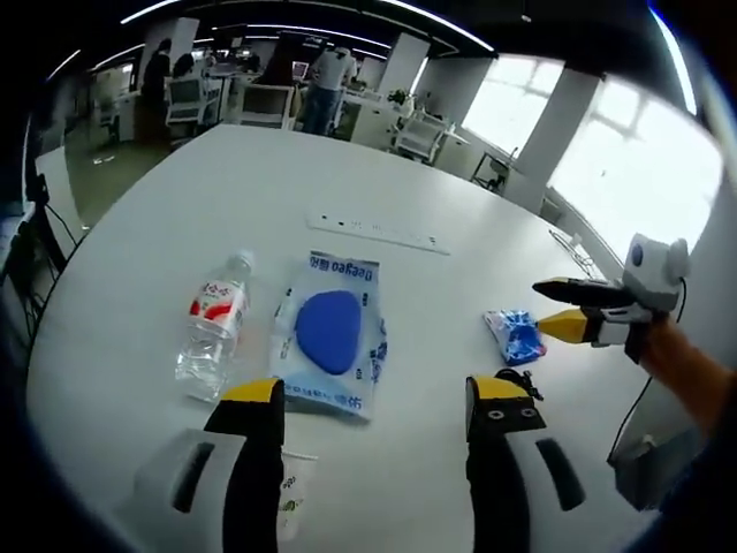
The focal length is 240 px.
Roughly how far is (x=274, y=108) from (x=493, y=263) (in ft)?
6.459

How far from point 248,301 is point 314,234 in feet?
0.593

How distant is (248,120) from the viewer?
60.42 inches

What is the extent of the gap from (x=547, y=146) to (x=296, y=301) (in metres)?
3.143

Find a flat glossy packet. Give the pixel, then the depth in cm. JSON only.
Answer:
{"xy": [326, 392], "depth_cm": 21.6}

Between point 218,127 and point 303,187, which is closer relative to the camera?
point 303,187

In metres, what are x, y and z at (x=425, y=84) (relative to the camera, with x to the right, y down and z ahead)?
(1.235, -4.643, 4.554)

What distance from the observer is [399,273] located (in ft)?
1.292

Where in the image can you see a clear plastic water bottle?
(214, 326)

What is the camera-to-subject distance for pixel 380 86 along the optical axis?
4286 mm

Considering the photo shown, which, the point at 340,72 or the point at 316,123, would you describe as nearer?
the point at 340,72

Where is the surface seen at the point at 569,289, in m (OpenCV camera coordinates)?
(0.226, 0.019, 0.216)

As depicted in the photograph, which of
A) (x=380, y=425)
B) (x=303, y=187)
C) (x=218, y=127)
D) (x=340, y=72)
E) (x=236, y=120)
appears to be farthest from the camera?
(x=340, y=72)

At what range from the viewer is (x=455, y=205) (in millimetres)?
722

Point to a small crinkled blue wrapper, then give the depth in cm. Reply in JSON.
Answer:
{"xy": [514, 336], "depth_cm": 35.3}

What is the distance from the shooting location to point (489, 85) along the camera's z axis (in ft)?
9.580

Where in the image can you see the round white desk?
(150,230)

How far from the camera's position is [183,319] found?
0.700 feet

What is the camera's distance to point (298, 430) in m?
0.188

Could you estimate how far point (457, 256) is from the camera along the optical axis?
501mm

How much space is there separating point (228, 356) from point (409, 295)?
264mm
